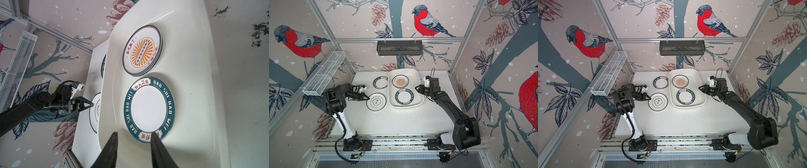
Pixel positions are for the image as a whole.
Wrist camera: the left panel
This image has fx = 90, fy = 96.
Would the gripper still be short of the orange sunburst plate at column 141, row 51 after advancing 100mm in the direction it points? Answer: yes
Align with the plastic bin at column 189, row 72: left or right? Answer: right
Tell me if the orange sunburst plate at column 141, row 51 is further right than the fingers. Answer: yes
Camera-to-plastic bin at column 189, row 72 range in mm? Digits only. Answer: 244
Should the gripper go up or down in the onboard camera view so it's aimed squarely at the orange sunburst plate at column 141, row 51? Answer: up
